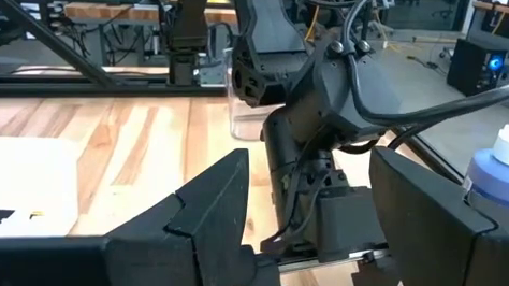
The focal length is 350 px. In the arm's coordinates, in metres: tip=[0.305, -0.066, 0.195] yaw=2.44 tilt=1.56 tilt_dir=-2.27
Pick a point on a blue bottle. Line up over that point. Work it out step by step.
Blue bottle: at (506, 177)
Spot straight below the gripper: below the picture
Offset right in the picture ≈ 0.153 m
Offset up in the picture ≈ 0.121 m
Picture right, in the arm's axes = (cos(yaw), sin(yaw)) = (cos(2.44), sin(2.44)) = (-0.764, 0.645)
Picture up, in the arm's axes = (-sin(yaw), cos(yaw)) = (-0.645, -0.764)
Move = offset right × picture right + offset up × picture up = 0.153 × (-0.764, 0.645) + 0.121 × (-0.645, -0.764) = (-0.195, 0.006) m
Goal = tip + move = (0.305, -0.066) + (-0.195, 0.006) = (0.110, -0.060) m
Distance to move = √((-0.195)² + 0.006²) = 0.195 m
Lined up before the move (within 0.02 m)? 0.195 ≥ 0.02, so no
